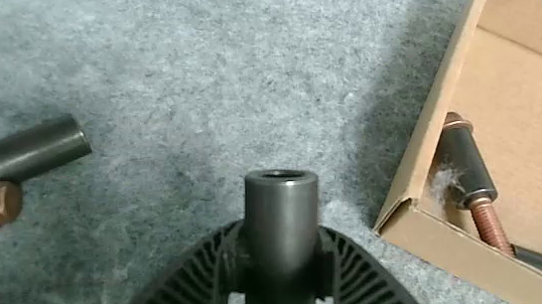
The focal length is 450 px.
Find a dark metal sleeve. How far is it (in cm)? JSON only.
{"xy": [32, 151], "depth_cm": 16.7}
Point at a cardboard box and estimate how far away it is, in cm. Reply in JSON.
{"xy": [527, 70], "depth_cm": 25.1}
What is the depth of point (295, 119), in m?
0.21
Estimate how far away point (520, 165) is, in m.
0.22
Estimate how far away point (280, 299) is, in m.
0.11
